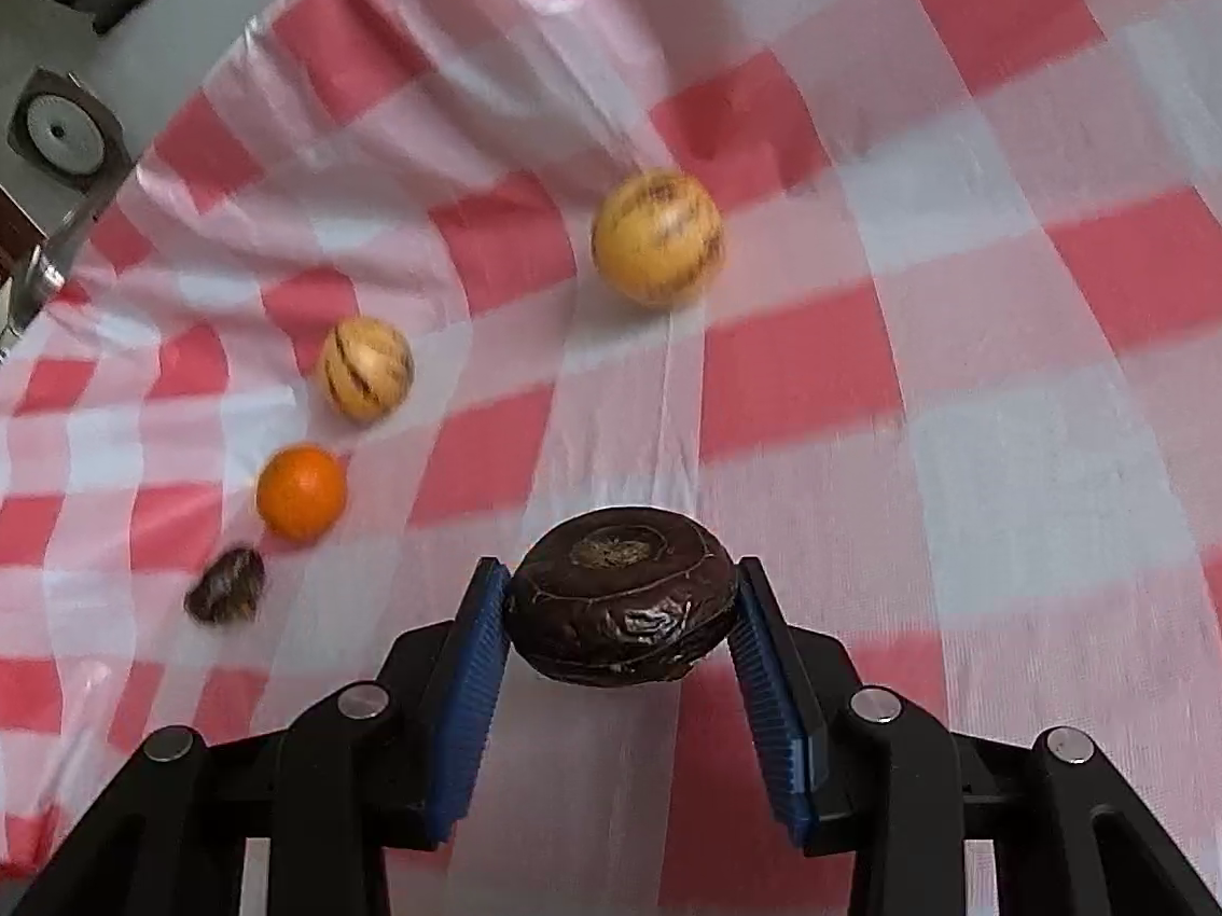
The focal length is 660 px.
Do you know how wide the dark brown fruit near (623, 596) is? 3.8 cm
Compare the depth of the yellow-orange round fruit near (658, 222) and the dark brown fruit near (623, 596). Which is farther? the yellow-orange round fruit
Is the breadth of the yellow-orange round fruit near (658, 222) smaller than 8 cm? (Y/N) Y
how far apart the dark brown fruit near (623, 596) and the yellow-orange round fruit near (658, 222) 13.2 cm
